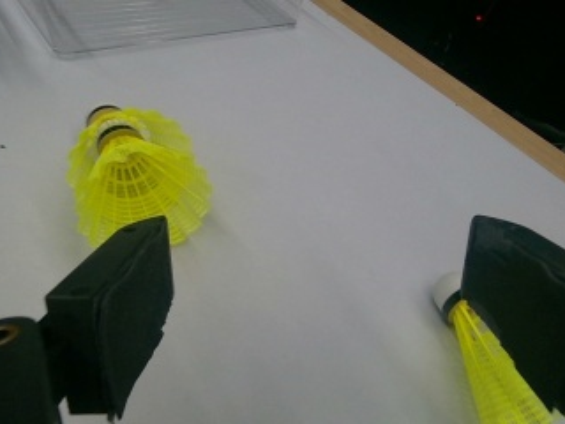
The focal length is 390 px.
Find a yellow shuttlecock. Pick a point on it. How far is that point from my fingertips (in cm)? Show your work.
Where the fingertips would meet: at (313, 234), depth ≈ 11.2 cm
Yellow shuttlecock: at (136, 179), depth ≈ 20.5 cm
Ahead = object depth - fingertip depth = 20.5 - 11.2 = 9.3 cm
Right of the fingertips ≈ -8.7 cm
Down from the fingertips ≈ -2.4 cm
Total distance = sqrt(ahead^2 + right^2 + down^2) = sqrt(9.3^2 + (-8.7)^2 + (-2.4)^2) = 13.0 cm
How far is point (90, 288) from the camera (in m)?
0.062
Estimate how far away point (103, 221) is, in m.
0.193
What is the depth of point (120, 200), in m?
0.202
